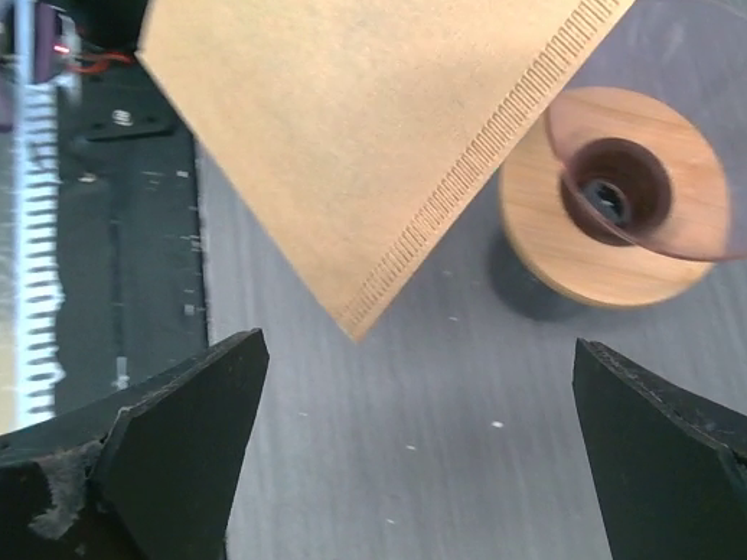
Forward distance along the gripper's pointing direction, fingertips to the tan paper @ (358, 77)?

Looks like 1.7 inches.

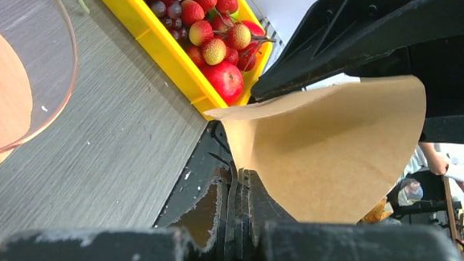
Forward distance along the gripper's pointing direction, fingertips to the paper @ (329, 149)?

Looks like 0.7 inches.

